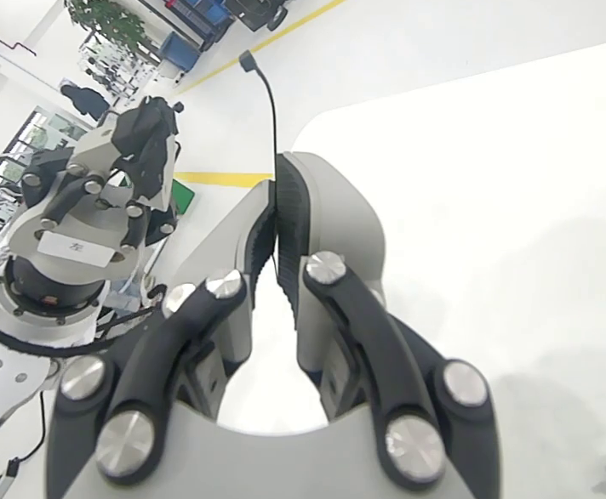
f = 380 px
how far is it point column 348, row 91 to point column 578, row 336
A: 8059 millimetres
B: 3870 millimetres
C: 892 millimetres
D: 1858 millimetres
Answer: D
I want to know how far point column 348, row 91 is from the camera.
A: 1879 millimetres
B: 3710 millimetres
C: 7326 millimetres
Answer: A
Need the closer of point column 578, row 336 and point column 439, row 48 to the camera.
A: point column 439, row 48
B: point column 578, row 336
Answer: B
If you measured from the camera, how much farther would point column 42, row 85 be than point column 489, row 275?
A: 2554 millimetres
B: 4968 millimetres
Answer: B
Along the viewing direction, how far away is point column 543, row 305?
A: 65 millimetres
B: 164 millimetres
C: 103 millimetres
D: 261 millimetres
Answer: D
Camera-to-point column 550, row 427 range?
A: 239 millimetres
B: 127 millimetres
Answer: A
